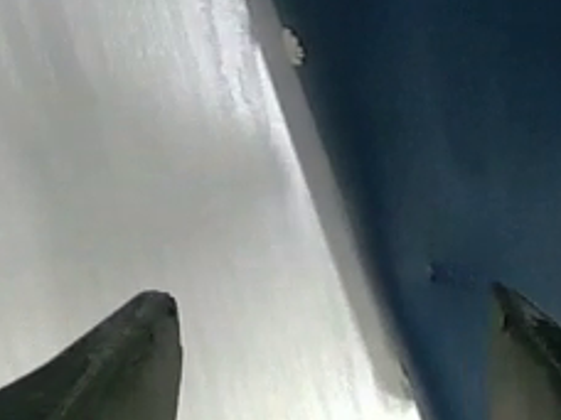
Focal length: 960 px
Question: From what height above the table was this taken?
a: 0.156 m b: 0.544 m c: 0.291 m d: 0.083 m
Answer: a: 0.156 m

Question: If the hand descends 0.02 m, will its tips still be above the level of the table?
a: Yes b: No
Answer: a: Yes

